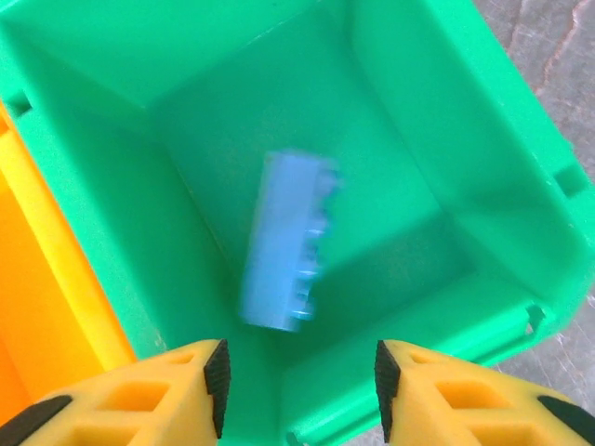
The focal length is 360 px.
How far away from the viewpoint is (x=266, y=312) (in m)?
0.149

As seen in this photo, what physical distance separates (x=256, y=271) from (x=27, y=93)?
0.094 metres

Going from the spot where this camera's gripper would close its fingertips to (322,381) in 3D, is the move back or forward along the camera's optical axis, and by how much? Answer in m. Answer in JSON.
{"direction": "forward", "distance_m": 0.046}

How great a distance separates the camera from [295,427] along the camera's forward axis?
4.86 inches

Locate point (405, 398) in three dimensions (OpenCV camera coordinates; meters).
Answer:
(0.022, 0.037, 0.075)

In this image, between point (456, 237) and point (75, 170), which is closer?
point (75, 170)

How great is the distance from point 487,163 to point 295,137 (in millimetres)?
87

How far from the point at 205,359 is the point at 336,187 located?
0.346 ft

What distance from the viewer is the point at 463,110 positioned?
0.103m

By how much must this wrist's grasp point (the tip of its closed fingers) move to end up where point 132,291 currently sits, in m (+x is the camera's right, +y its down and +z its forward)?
(-0.045, -0.016, 0.001)

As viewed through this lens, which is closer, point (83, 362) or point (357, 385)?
point (357, 385)

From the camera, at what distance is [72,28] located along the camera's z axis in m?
0.112

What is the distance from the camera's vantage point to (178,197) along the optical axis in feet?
0.513

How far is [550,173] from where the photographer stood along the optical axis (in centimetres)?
8.8

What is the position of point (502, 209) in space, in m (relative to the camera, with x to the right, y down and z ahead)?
(0.063, -0.003, 0.113)

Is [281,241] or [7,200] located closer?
[281,241]

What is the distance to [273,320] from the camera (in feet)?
0.487

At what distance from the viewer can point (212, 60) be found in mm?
167

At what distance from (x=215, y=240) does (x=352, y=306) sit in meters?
0.071

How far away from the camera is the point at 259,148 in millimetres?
170

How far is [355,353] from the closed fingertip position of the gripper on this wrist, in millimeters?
62

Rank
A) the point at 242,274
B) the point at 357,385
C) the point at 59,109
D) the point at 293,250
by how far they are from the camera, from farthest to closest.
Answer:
the point at 242,274, the point at 293,250, the point at 357,385, the point at 59,109

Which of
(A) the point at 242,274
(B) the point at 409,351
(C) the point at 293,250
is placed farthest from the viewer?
(A) the point at 242,274

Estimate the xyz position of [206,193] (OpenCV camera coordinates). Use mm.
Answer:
(-45, -12, 173)

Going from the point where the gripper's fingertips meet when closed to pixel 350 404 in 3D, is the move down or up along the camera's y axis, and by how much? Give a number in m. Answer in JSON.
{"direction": "down", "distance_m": 0.028}

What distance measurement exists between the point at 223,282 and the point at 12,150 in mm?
86

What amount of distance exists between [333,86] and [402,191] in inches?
2.26
